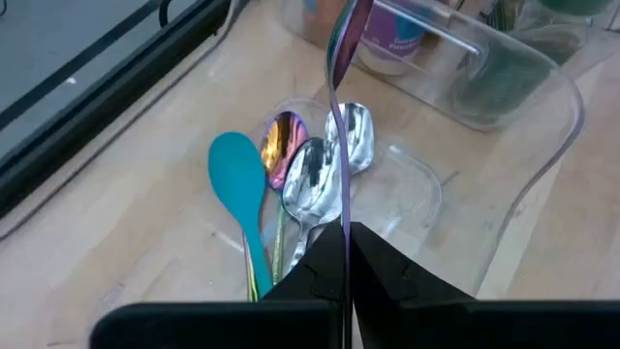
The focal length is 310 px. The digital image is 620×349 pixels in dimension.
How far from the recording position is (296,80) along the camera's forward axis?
0.26 metres

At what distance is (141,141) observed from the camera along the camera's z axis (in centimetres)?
23.9

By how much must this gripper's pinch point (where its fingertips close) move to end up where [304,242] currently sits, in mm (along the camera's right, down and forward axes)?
(-15, 23, 95)

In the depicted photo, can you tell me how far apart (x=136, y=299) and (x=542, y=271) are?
262mm

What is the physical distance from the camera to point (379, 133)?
244 millimetres

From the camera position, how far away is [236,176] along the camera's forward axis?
0.21 m

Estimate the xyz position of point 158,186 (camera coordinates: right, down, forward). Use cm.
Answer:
(-11.0, 0.7, 22.4)

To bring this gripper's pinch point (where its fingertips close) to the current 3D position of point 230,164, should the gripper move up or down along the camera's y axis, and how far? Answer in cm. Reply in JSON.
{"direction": "up", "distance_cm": 2.8}

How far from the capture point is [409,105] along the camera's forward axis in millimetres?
256

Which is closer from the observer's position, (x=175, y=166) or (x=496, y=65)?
(x=496, y=65)

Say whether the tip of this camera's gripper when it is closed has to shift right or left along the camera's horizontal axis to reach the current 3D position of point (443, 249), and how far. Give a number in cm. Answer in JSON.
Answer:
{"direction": "right", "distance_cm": 7.7}

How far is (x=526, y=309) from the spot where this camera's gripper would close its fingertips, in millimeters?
77

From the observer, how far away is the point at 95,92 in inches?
9.26

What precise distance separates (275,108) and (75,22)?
1.61 metres

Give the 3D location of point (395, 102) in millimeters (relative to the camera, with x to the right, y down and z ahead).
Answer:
(68, -61, 256)

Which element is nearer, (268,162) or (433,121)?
(268,162)

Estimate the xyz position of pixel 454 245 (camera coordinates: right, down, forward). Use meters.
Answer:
(0.096, 0.046, 0.210)

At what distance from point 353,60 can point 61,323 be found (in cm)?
27.6

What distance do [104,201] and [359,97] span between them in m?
0.21

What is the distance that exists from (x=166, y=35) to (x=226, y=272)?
20.1cm

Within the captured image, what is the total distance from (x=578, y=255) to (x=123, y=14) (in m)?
1.74

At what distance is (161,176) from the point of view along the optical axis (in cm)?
22.7

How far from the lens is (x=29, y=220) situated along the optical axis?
0.21 m

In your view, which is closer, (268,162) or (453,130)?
(268,162)

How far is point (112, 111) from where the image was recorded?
0.790 ft
